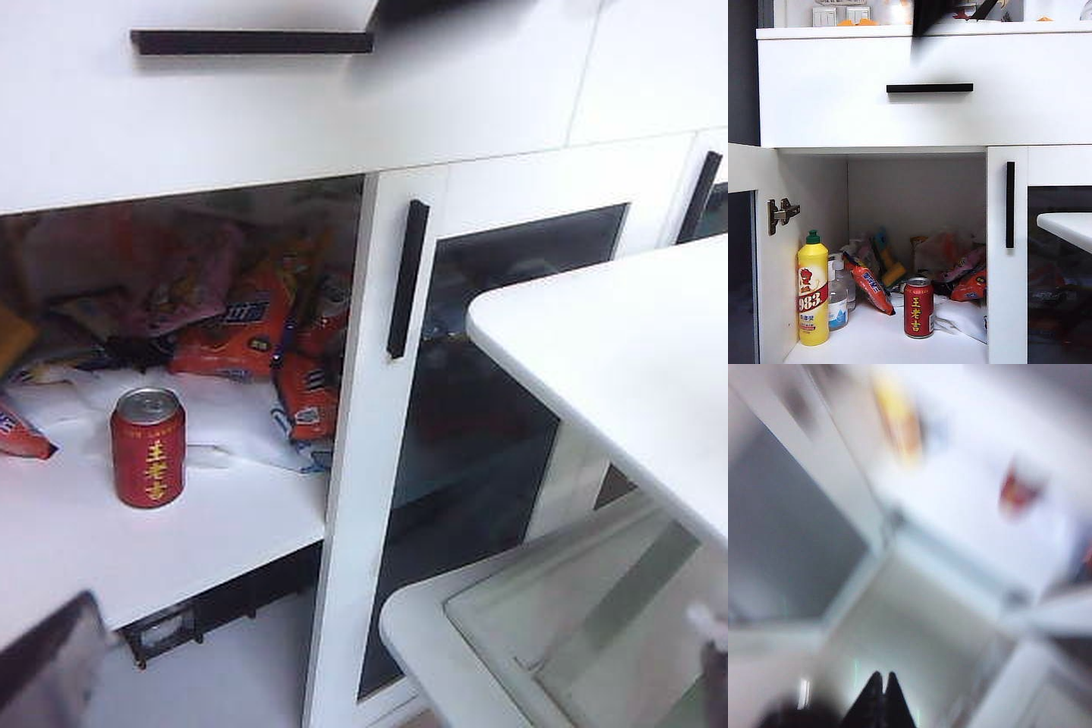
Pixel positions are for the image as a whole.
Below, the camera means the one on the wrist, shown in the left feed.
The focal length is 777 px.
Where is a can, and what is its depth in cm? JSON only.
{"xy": [148, 447], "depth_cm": 73.8}
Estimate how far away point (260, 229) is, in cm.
102.1
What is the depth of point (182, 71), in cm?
45.3
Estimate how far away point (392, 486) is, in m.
0.810
